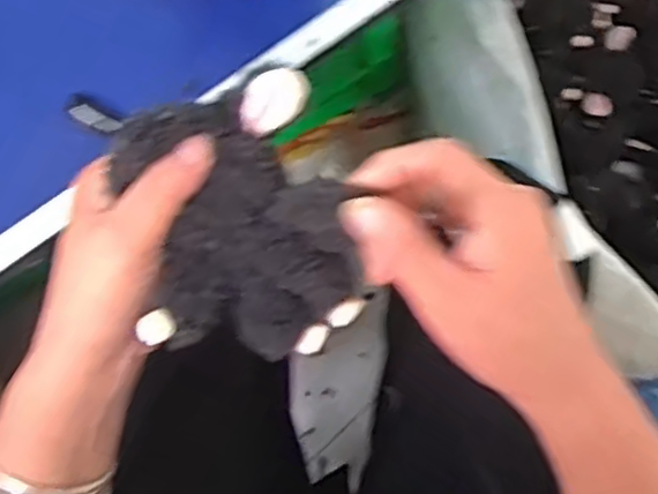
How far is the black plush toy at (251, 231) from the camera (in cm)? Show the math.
Edges: (268, 67), (268, 360)
True size ~ 13.9 cm
Size in the image = 360 - 67 = 293 px
Focal length ~ 770 px
Depth = focal length * true size / size in the image = 770 * 13.9 / 293 = 36.5 cm
